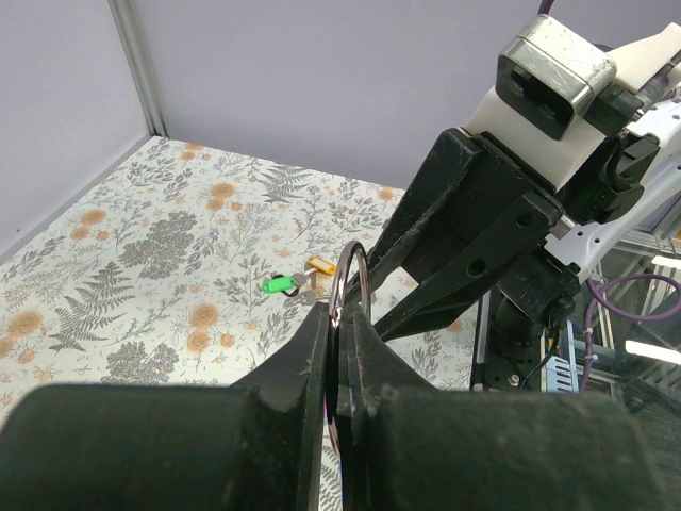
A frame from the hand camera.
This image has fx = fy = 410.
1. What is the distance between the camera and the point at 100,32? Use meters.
The distance between the lens and the point at 100,32 is 0.725 m.
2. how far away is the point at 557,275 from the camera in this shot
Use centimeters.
The point at 557,275 is at a depth of 46.3 cm.
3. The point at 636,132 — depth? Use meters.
In camera coordinates, the point at 636,132 has a depth of 0.318 m.
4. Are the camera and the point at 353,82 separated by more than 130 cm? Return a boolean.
false
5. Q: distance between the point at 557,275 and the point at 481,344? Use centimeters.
Taking depth into account, the point at 557,275 and the point at 481,344 are 14.9 cm apart.
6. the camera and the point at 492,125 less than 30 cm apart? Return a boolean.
true
